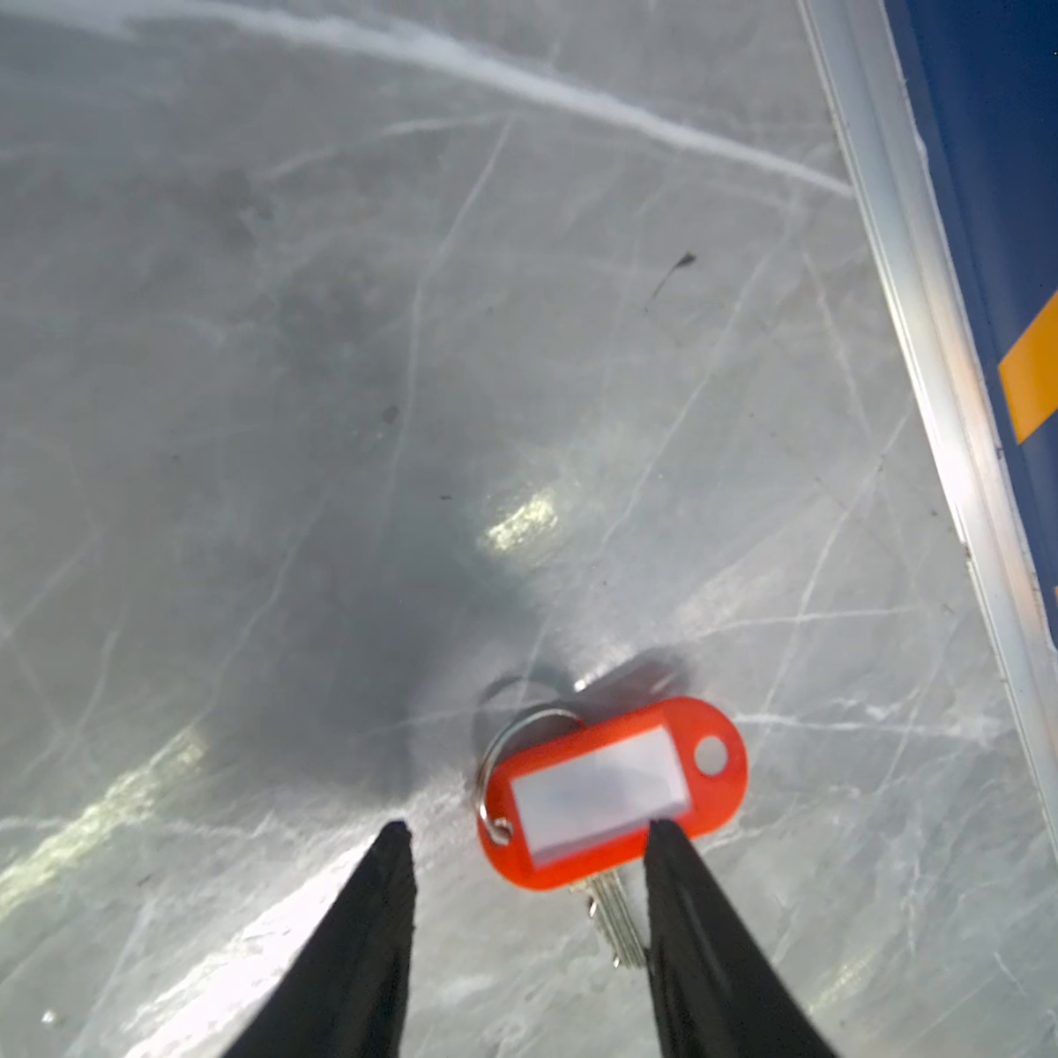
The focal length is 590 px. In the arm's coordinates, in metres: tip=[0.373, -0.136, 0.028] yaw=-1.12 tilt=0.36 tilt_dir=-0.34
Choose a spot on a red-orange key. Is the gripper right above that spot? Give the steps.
Red-orange key: pixel (610, 792)
Where the gripper would land: (508, 804)
Gap right in the picture ≈ 0.018 m
Gap up in the picture ≈ 0.001 m
Picture right, in the arm's axes = (cos(yaw), sin(yaw)) = (cos(-1.12), sin(-1.12)) = (0.436, -0.900)
Picture up, in the arm's axes = (-sin(yaw), cos(yaw)) = (0.900, 0.436)
Move = gap right · picture right + gap up · picture up = 0.018 · (0.436, -0.900) + 0.001 · (0.900, 0.436) = (0.009, -0.016) m
Target = tip + move = (0.373, -0.136) + (0.009, -0.016) = (0.382, -0.152) m
Length of the move = √(0.009² + (-0.016)²) = 0.018 m
Lined up (within 0.02 m)? 0.018 < 0.02, so yes
